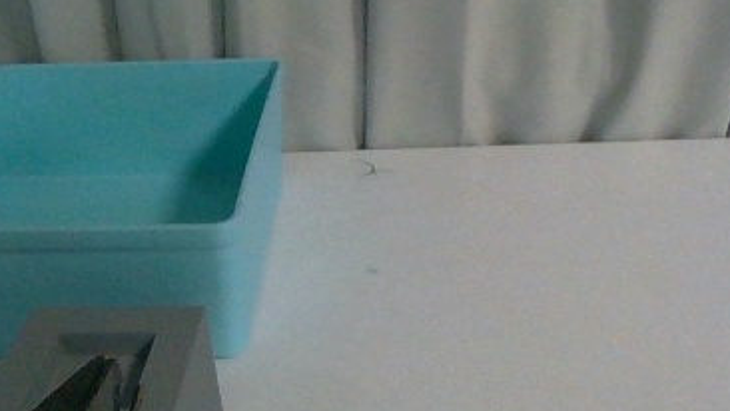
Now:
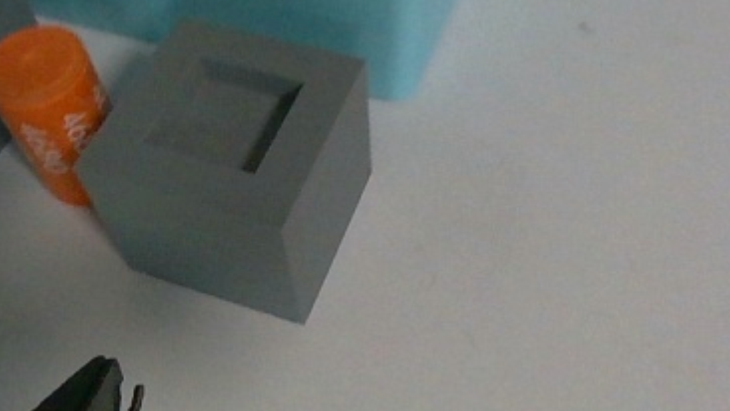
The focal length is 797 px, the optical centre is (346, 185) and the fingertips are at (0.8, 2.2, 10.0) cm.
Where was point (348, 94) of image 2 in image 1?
[196, 332]
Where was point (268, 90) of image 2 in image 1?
[123, 351]
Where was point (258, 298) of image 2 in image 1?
out of view
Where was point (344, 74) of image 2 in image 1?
[189, 318]
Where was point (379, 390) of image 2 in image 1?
out of view
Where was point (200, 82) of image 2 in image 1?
[60, 355]
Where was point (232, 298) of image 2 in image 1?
out of view
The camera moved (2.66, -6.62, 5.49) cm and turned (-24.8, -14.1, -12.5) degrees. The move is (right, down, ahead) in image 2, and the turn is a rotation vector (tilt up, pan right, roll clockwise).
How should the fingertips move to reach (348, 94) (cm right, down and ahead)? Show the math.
Match in image 1: (196, 332)
Lens distortion: small
With the camera's turn undone = (196, 332) rotated by (24.8, 14.1, 12.5) degrees = (405, -32)
Parallax in y = -32 - 94 = -126 px
Pixels from centre = -32 - 185 = -217 px
Depth = (focal length * move down - pixels from centre * move ahead) / parallax = (797 * (-6.62) - (-217) * 5.49) / (-126) = (-5276.14 - (-1191.33)) / (-126) = -4084.81 / (-126) = 32.4 cm
Right of the camera = (x - centre x) * depth / focal length = (348 - 346) * 32.4 / 797 = 0.1 cm
Down from the camera = (y - centre y) * depth / focal length = (94 - 185) * 32.4 / 797 = -3.7 cm
From the fingertips = (right, down, depth) - fingertips = (0.1, -3.7, 32.4) - (0.8, 2.2, 10.0) = (-0.7, -5.9, 22.4) cm
Is that point where the fingertips would close? no
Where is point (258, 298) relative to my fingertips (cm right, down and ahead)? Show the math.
Match in image 1: out of view, so can't triangulate
Depth by eye: about 34.6 cm
Right of the camera = (x - centre x) * depth / focal length = (258 - 346) * 34.6 / 797 = -3.8 cm
Down from the camera = (y - centre y) * depth / focal length = (298 - 185) * 34.6 / 797 = 4.9 cm
From the fingertips = (right, down, depth) - fingertips = (-3.8, 4.9, 34.6) - (0.8, 2.2, 10.0) = (-4.6, 2.7, 24.6) cm
Is that point where the fingertips would close? no
